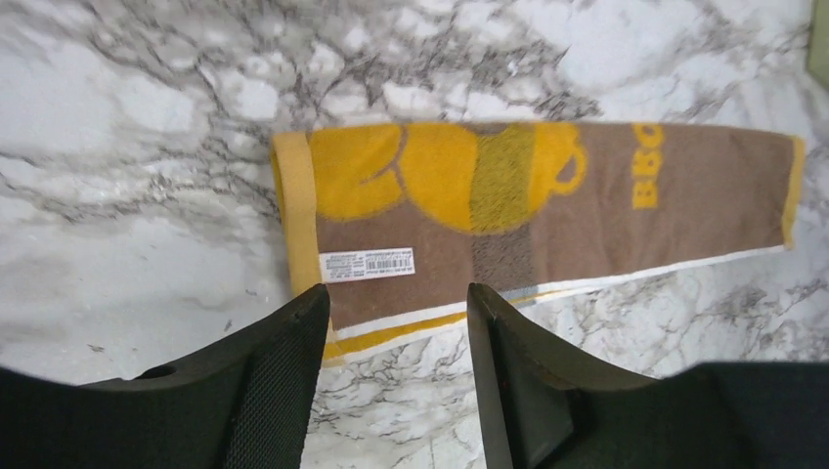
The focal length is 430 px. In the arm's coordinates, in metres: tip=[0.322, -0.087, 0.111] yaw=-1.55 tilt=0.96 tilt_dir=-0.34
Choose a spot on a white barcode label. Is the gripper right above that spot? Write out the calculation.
White barcode label: at (349, 266)
Going straight down, the gripper lands at: (329, 274)
Offset right in the image ≈ 0.011 m
Offset up in the image ≈ 0.004 m
Image right, in the arm's axes = (cos(yaw), sin(yaw)) = (cos(-1.55), sin(-1.55)) = (0.021, -1.000)
Image up, in the arm's axes = (-sin(yaw), cos(yaw)) = (1.000, 0.021)
Move = offset right * image right + offset up * image up = 0.011 * (0.021, -1.000) + 0.004 * (1.000, 0.021) = (0.004, -0.011) m
Goal = tip + move = (0.322, -0.087) + (0.004, -0.011) = (0.326, -0.098) m
Length of the move = sqrt(0.004^2 + (-0.011)^2) = 0.012 m
Lined up (within 0.02 m)? 0.012 < 0.02, so yes
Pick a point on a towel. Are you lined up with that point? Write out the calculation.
Towel: at (547, 210)
Going straight down, the gripper lands at: (329, 274)
Offset right in the image ≈ 0.154 m
Offset up in the image ≈ 0.038 m
Image right, in the arm's axes = (cos(yaw), sin(yaw)) = (cos(-1.55), sin(-1.55)) = (0.021, -1.000)
Image up, in the arm's axes = (-sin(yaw), cos(yaw)) = (1.000, 0.021)
Move = offset right * image right + offset up * image up = 0.154 * (0.021, -1.000) + 0.038 * (1.000, 0.021) = (0.041, -0.153) m
Goal = tip + move = (0.322, -0.087) + (0.041, -0.153) = (0.363, -0.240) m
Length of the move = sqrt(0.041^2 + (-0.153)^2) = 0.158 m
Lined up (within 0.02 m)? 0.158 >= 0.02, so no
